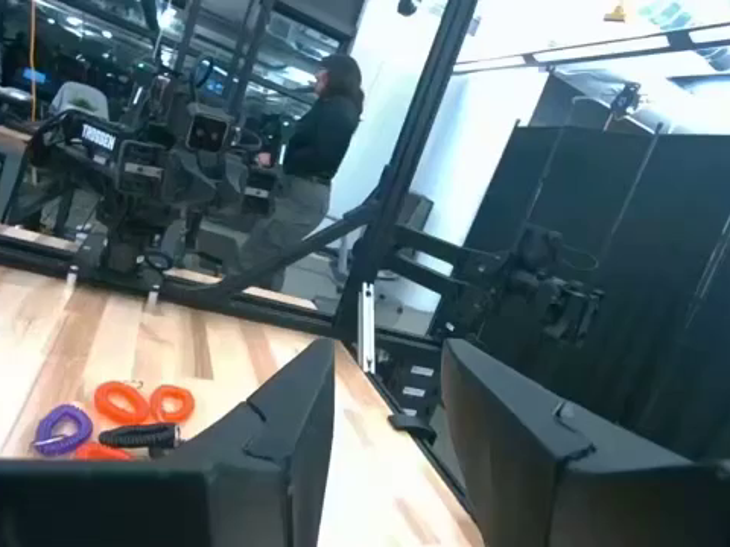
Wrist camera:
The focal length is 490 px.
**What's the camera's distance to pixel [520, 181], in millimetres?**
About 3080 mm

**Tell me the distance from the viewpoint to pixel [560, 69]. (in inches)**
About 135.5 in

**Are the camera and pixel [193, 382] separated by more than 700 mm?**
No

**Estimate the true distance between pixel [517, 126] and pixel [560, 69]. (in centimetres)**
About 59.7 cm

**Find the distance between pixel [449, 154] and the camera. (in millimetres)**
About 4092 mm

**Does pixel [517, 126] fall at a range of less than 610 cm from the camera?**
Yes

